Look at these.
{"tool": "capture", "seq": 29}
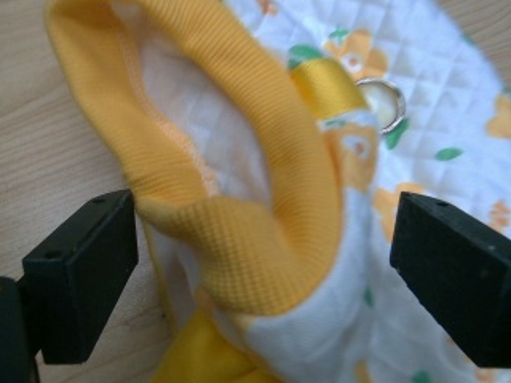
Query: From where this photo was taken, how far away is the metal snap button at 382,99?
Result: 0.141 m.
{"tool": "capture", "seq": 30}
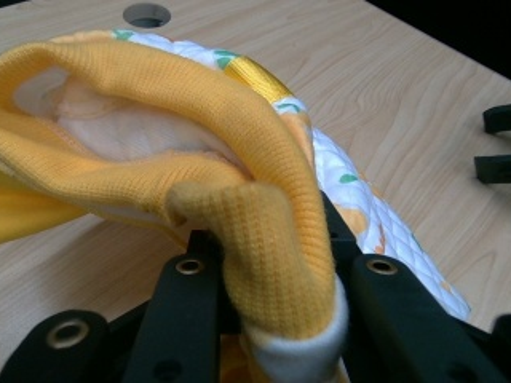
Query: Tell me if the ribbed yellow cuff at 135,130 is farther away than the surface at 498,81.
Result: No.
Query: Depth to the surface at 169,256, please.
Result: 0.213 m.
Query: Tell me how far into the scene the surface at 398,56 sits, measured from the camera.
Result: 0.387 m.
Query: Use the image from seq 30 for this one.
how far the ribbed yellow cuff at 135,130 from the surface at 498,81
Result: 0.435 m.
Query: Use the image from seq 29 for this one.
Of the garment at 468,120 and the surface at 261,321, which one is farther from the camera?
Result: The garment at 468,120.
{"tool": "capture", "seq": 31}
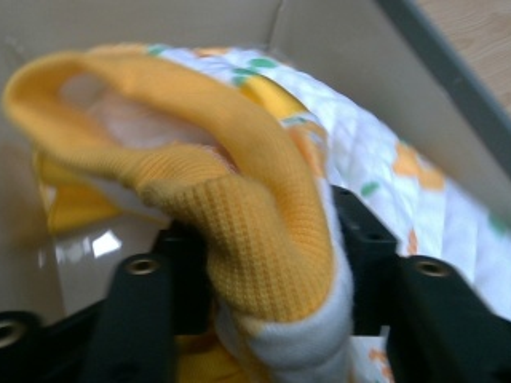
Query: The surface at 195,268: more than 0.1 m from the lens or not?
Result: No.
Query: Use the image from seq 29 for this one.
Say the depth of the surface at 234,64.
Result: 0.103 m.
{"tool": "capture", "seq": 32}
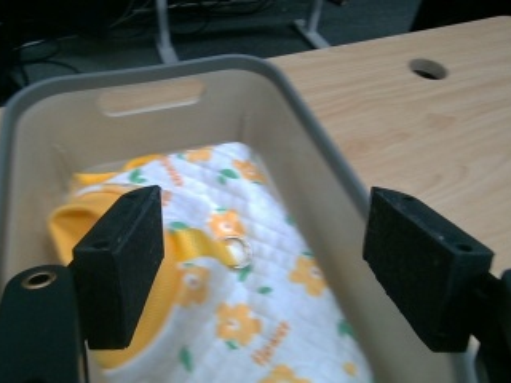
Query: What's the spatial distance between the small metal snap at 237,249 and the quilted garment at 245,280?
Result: 0.022 m.
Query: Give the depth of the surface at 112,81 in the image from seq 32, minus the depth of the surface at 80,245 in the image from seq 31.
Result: 0.086 m.
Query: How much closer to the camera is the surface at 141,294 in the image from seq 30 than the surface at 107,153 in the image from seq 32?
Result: 0.090 m.
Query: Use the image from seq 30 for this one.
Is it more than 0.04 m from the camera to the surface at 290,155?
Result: Yes.
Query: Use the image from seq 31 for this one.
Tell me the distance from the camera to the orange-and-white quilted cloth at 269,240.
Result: 0.072 m.
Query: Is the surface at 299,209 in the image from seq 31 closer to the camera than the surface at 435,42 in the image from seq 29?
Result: Yes.
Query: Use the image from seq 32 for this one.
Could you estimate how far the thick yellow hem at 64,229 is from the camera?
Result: 0.205 m.
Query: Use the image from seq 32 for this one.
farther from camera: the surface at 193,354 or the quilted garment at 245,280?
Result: The quilted garment at 245,280.
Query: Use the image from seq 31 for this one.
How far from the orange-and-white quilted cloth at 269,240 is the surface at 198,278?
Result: 0.020 m.
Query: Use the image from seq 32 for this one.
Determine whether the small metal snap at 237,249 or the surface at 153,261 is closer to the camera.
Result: The surface at 153,261.
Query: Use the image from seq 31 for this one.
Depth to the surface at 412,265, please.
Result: 0.074 m.
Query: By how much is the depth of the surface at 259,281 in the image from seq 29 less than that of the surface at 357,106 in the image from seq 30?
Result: 0.250 m.
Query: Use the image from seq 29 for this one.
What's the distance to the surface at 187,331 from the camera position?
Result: 0.094 m.
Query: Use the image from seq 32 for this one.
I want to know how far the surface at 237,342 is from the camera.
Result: 0.194 m.
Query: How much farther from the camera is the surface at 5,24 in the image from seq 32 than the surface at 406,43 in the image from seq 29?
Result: 1.220 m.
